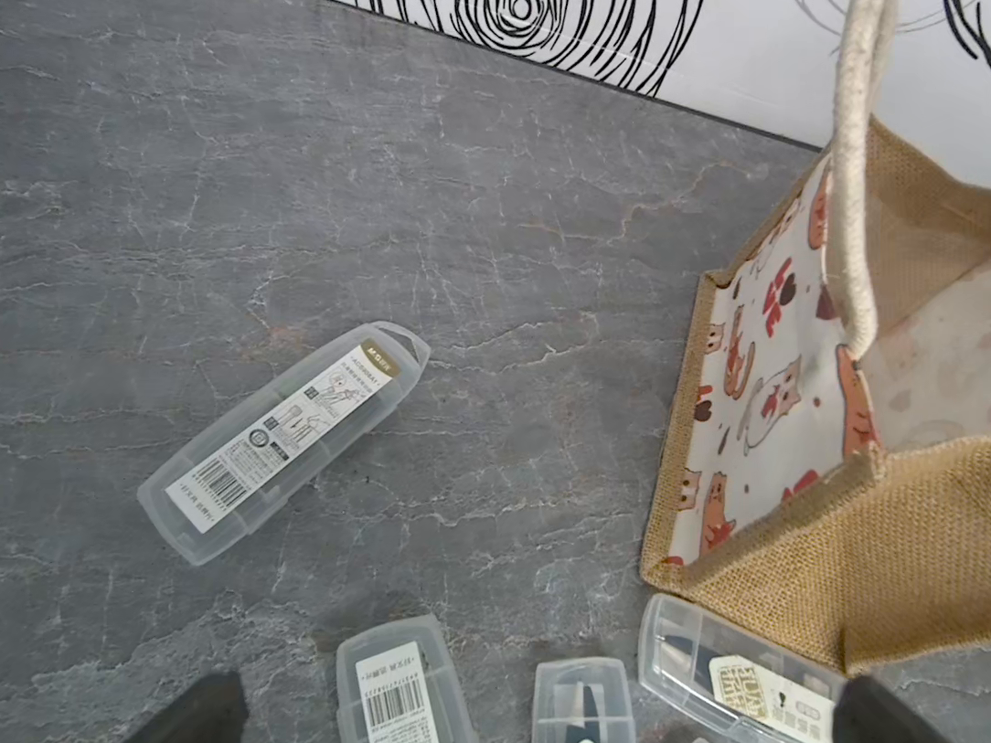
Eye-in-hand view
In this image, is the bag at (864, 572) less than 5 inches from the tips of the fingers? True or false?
False.
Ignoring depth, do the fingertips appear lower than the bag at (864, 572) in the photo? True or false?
True.
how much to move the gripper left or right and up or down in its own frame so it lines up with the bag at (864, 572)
Right by 6.2 inches, then down by 5.3 inches.
